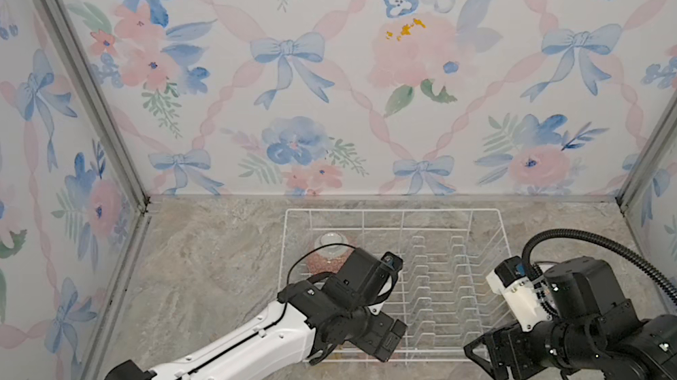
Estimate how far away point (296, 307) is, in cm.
58.8
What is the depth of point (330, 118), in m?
1.095
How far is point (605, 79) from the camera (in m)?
1.023
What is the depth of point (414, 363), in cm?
96.0
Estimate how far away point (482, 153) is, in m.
1.174
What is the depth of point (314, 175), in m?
1.214
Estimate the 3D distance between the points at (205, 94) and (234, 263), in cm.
35.9
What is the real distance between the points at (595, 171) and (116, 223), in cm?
113.3
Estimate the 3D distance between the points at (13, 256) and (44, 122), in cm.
25.5
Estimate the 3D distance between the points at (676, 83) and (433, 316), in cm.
68.0
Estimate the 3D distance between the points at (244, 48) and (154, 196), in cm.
47.2
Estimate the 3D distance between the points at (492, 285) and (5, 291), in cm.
72.7
